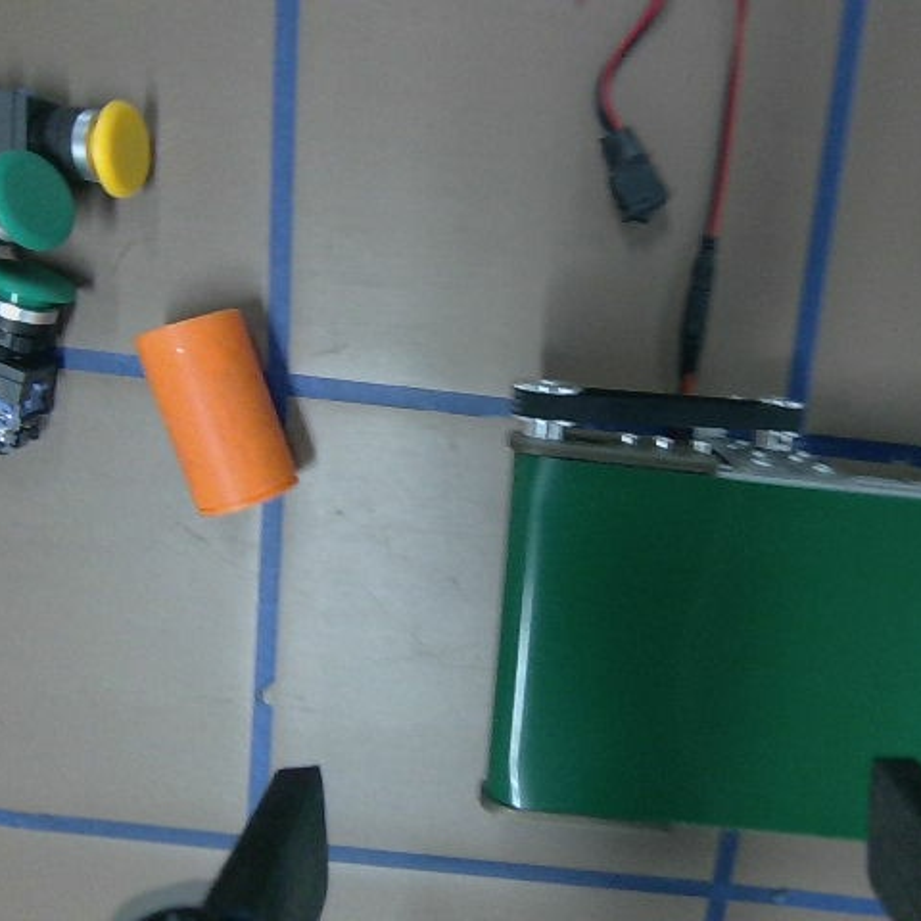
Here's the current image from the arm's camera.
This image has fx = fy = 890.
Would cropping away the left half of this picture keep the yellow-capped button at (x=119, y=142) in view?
no
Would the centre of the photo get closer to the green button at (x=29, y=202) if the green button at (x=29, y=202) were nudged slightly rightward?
yes
